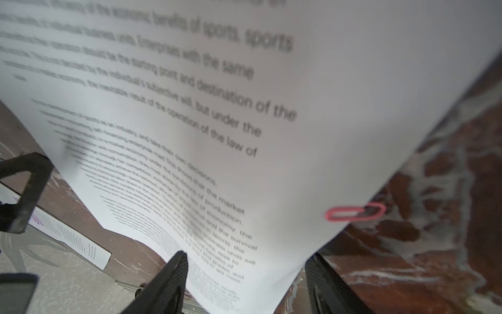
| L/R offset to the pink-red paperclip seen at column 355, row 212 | Right: 41 mm |
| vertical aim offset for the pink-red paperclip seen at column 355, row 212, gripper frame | Up: 41 mm |
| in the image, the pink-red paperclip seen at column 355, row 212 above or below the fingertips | Above |
